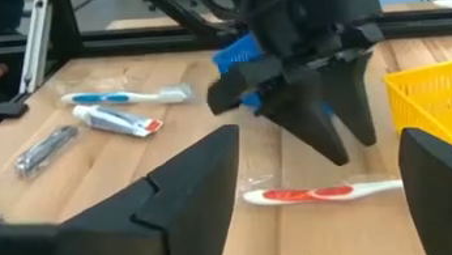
In the direction the fingers point, how far is the red toothbrush @ (318, 194) ahead of the jaws? Tell me briefly.

Around 19.5 centimetres to go.

